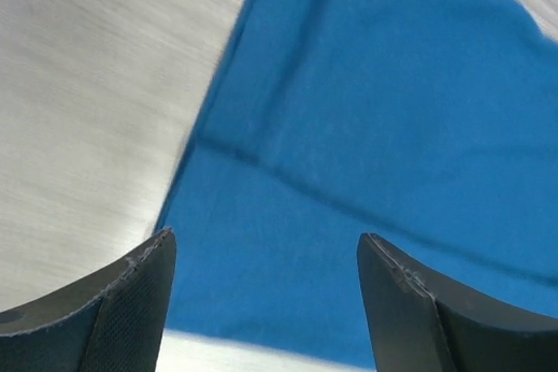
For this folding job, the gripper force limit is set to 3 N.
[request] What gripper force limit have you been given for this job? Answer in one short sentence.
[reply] The gripper force limit is 3 N.
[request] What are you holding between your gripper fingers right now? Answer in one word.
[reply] Nothing
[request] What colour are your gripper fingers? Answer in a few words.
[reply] Black or dark grey
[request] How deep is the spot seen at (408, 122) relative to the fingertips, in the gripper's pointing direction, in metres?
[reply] 0.148 m
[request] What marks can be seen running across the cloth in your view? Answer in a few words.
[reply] Fold lines or creases
